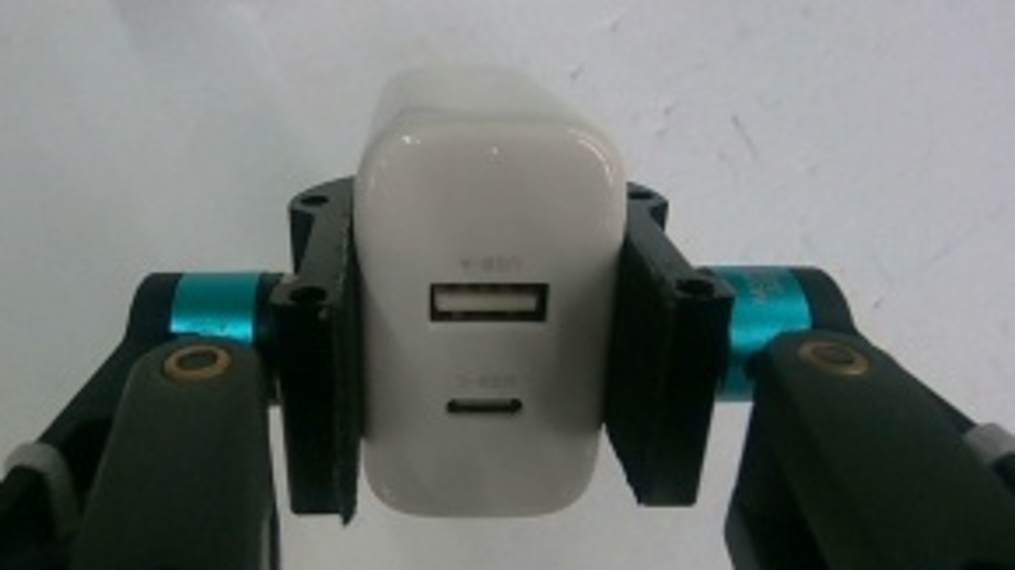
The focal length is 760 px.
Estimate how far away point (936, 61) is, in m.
0.228
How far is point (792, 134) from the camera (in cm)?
21.9
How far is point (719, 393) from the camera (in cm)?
8.9
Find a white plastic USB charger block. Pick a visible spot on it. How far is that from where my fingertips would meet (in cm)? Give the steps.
Where the fingertips would meet: pixel (468, 327), depth ≈ 11.2 cm
White plastic USB charger block: pixel (488, 187), depth ≈ 9.1 cm
Forward = object depth - fingertip depth = 9.1 - 11.2 = -2.1 cm
Right of the fingertips ≈ 0.1 cm
Down from the fingertips ≈ -1.8 cm
Total distance = √(forward² + right² + down²) = √((-2.1)² + 0.1² + (-1.8)²) = 2.8 cm
